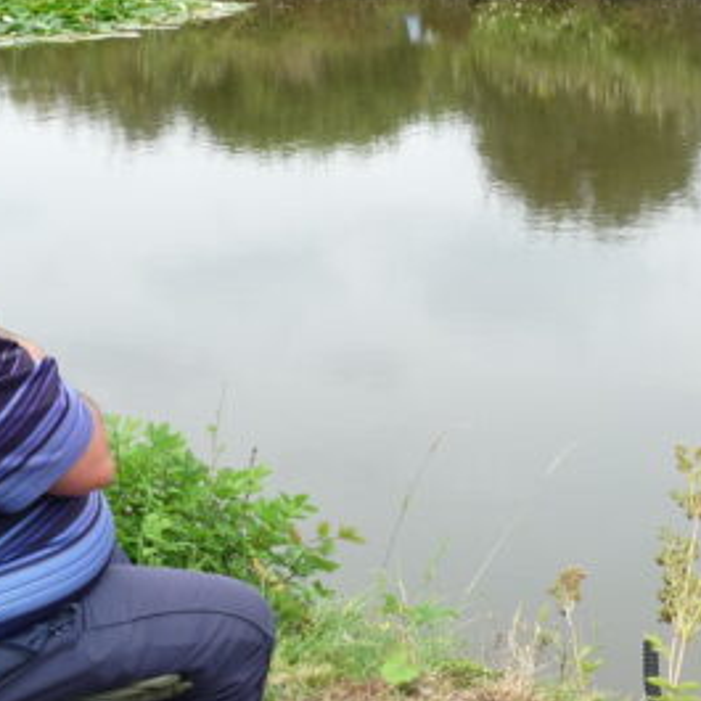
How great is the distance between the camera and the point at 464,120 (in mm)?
9155

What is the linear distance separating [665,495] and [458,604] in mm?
684

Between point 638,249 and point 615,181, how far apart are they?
4.52ft

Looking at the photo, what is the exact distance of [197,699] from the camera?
220cm

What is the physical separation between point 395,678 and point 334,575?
68cm

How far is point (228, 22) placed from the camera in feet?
48.7

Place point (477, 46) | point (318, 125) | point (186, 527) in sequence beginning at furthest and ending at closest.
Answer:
point (477, 46) → point (318, 125) → point (186, 527)

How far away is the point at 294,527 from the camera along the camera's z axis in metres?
3.73

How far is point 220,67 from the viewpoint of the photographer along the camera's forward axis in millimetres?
11625

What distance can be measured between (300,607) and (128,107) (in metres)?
7.04

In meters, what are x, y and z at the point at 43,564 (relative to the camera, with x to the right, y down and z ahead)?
(-0.40, 0.28, 2.03)

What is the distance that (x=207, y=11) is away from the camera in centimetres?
1568

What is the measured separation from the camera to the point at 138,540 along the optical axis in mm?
3075

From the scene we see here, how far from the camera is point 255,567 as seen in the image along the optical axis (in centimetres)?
326

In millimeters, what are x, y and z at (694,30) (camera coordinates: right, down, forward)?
(3042, -2838, 13251)

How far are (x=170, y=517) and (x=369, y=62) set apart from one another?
9021 mm

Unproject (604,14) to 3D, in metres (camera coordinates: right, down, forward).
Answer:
(2.51, -3.33, 14.91)

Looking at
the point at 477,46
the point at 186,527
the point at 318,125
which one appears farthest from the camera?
the point at 477,46

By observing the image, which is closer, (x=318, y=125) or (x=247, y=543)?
(x=247, y=543)

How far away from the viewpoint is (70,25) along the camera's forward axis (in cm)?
1384

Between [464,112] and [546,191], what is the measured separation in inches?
92.9

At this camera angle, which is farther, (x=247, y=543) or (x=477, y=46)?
(x=477, y=46)
